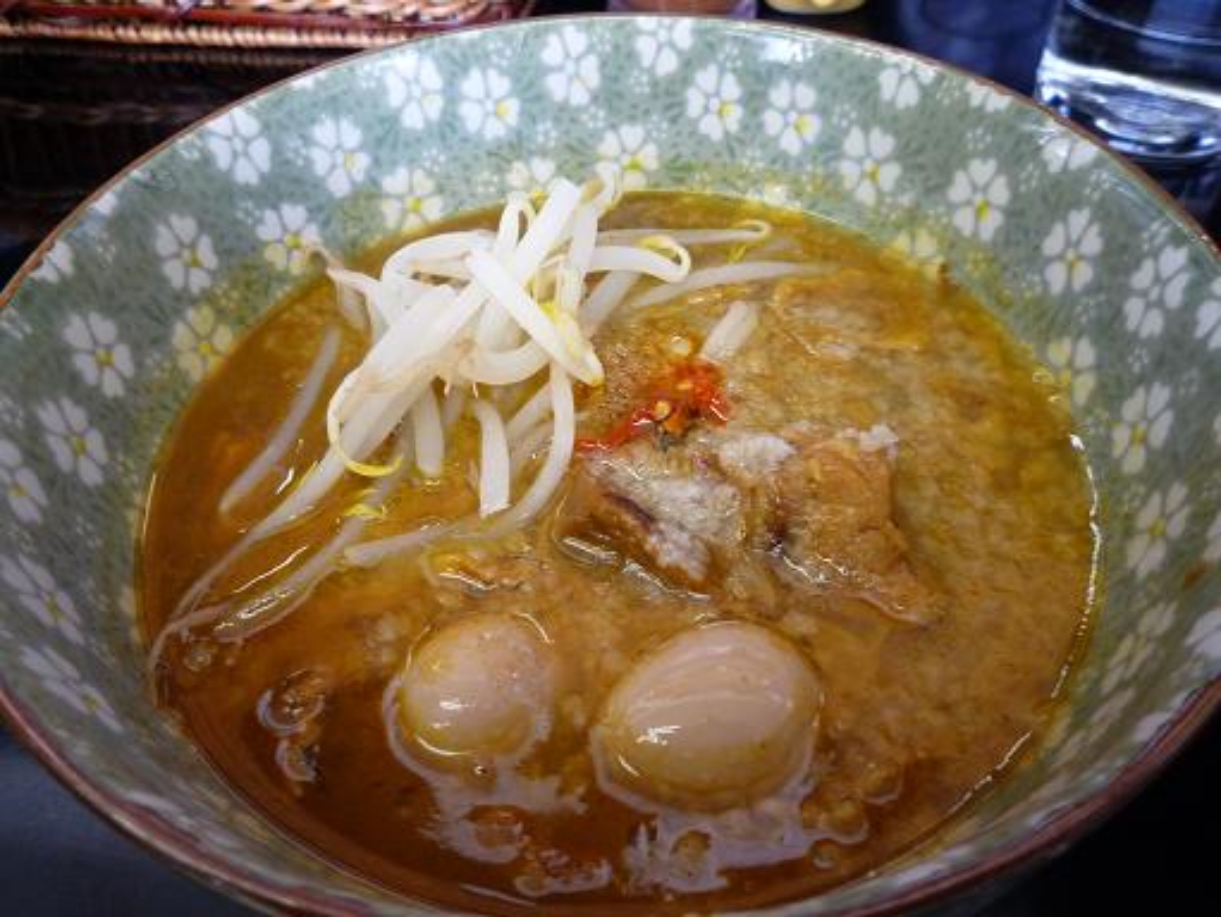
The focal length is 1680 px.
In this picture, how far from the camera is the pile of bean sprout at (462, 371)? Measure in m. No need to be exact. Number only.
0.25
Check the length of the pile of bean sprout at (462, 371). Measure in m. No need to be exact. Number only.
0.11
